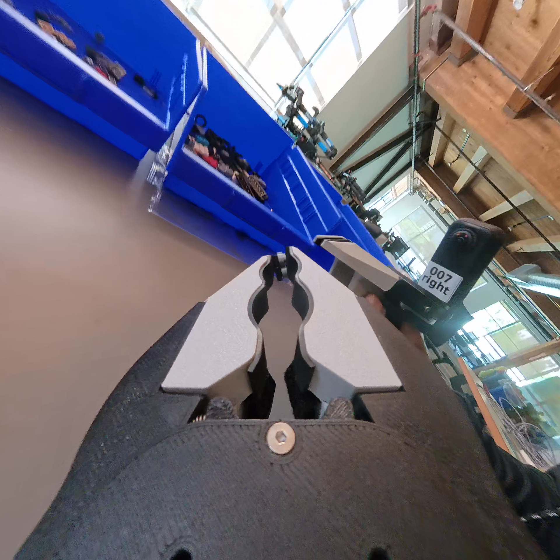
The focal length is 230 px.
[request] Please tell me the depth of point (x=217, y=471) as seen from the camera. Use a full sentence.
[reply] Point (x=217, y=471) appears at a camera distance of 4.6 cm.
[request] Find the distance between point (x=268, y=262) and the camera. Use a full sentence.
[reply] Along the camera's viewing axis, point (x=268, y=262) is 12.1 cm out.
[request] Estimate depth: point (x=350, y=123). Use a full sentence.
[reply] By my estimate, point (x=350, y=123) is 448.9 cm from the camera.
